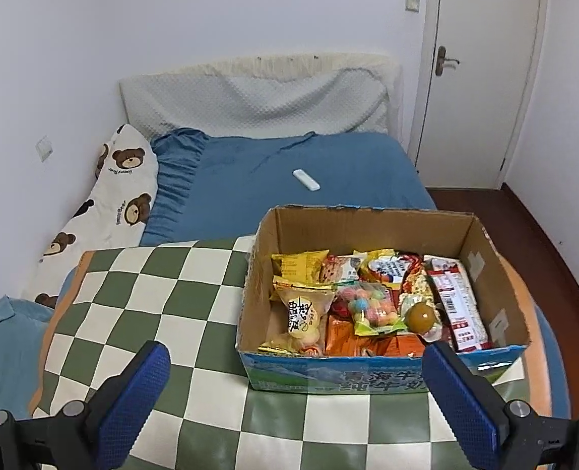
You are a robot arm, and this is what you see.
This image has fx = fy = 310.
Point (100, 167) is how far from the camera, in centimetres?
120.2 cm
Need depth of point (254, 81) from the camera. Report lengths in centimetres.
142.5 cm
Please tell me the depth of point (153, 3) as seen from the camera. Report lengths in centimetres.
111.0 cm
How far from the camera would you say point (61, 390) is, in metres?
0.337 m
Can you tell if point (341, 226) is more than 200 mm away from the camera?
yes
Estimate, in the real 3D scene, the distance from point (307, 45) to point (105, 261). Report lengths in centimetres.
138.2 cm
